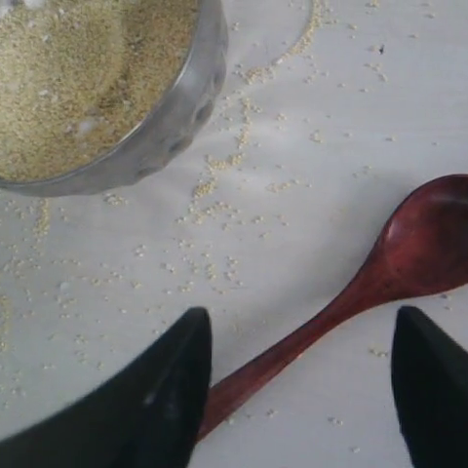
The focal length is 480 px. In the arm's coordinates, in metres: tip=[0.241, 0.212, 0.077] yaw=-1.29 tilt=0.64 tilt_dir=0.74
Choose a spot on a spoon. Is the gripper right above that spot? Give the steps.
Spoon: pixel (448, 231)
Where the gripper would land: (362, 331)
Offset right in the image ~ 0.036 m
Offset up in the image ~ 0.041 m
Image right, in the arm's axes = (cos(yaw), sin(yaw)) = (cos(-1.29), sin(-1.29)) = (0.277, -0.961)
Image up, in the arm's axes = (-sin(yaw), cos(yaw)) = (0.961, 0.277)
Move = offset right * image right + offset up * image up = 0.036 * (0.277, -0.961) + 0.041 * (0.961, 0.277) = (0.049, -0.023) m
Goal = tip + move = (0.241, 0.212) + (0.049, -0.023) = (0.290, 0.189) m
Distance to move = sqrt(0.049**2 + (-0.023)**2) = 0.054 m
Lined up (within 0.02 m)? 0.054 >= 0.02, so no
